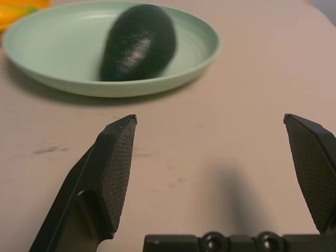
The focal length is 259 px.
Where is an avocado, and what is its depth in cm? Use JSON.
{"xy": [138, 42], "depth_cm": 20.0}
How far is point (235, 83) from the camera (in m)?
0.259
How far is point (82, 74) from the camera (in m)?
0.230
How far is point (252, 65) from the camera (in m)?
0.291
